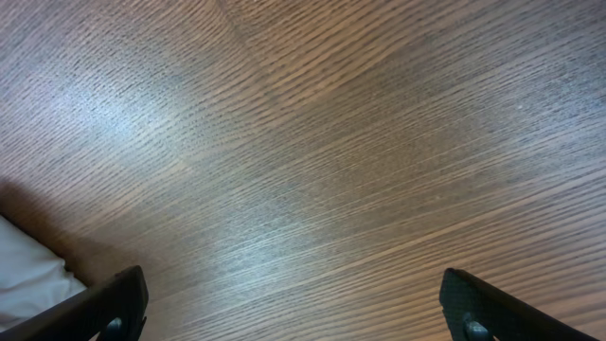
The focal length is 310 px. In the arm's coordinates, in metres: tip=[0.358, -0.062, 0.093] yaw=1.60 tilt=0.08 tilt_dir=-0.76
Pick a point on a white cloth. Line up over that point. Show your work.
White cloth: at (39, 284)
Spot straight below the gripper: (310, 149)
Gap right in the image ≈ -0.233 m
Gap up in the image ≈ -0.138 m
Image right, in the arm's axes = (cos(yaw), sin(yaw)) = (cos(1.60), sin(1.60)) = (-0.029, 1.000)
Image up, in the arm's axes = (-sin(yaw), cos(yaw)) = (-1.000, -0.029)
Move = gap right × image right + gap up × image up = -0.233 × (-0.029, 1.000) + (-0.138) × (-1.000, -0.029) = (0.145, -0.229) m
New position = tip + move = (0.358, -0.062) + (0.145, -0.229) = (0.503, -0.291) m
Length of the move = √(0.145² + (-0.229)²) = 0.271 m
Lined up before moving (within 0.02 m)? 0.271 ≥ 0.02, so no
